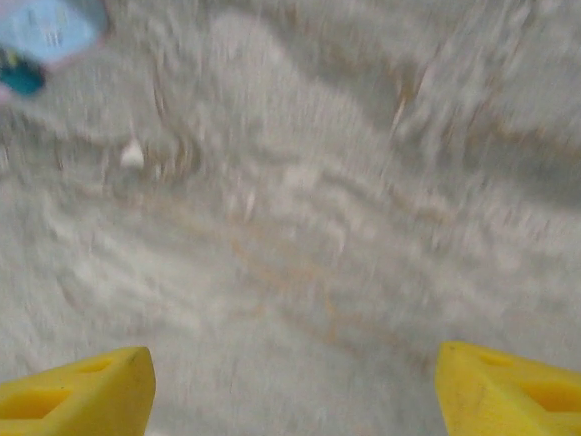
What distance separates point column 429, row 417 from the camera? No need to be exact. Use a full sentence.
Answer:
The distance between the lens and point column 429, row 417 is 20 centimeters.
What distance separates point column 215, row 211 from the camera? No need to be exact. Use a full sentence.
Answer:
The distance between the lens and point column 215, row 211 is 26 centimeters.
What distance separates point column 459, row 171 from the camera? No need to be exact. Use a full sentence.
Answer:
The distance between the lens and point column 459, row 171 is 22 centimeters.
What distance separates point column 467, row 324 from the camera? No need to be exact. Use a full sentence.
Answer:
The distance between the lens and point column 467, row 324 is 20 centimeters.
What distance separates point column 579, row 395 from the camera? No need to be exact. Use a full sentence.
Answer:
The distance between the lens and point column 579, row 395 is 7 centimeters.
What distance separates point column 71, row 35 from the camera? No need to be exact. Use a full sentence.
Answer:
The distance between the lens and point column 71, row 35 is 31 centimeters.
